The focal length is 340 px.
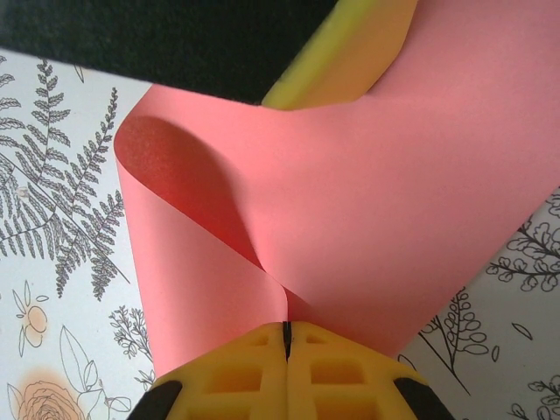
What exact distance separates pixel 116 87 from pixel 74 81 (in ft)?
0.061

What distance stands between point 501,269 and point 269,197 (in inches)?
2.29

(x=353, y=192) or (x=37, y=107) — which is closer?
(x=353, y=192)

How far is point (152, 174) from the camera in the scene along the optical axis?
101mm

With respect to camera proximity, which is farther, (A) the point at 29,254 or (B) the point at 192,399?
(A) the point at 29,254

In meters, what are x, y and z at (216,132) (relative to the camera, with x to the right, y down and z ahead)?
(-0.019, -0.022, 0.096)

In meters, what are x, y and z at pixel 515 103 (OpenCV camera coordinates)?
(0.049, -0.022, 0.072)

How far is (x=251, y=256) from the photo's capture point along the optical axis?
0.319 feet

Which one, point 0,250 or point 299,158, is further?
point 0,250

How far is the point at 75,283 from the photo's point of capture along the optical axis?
0.123 metres

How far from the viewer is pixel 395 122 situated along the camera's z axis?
0.263ft

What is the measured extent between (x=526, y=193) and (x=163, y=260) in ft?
0.312

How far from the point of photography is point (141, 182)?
102mm

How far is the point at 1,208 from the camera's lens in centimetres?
13.3

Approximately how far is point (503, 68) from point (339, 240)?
52 mm

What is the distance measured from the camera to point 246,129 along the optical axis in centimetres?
9.2

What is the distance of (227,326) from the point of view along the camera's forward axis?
0.326ft
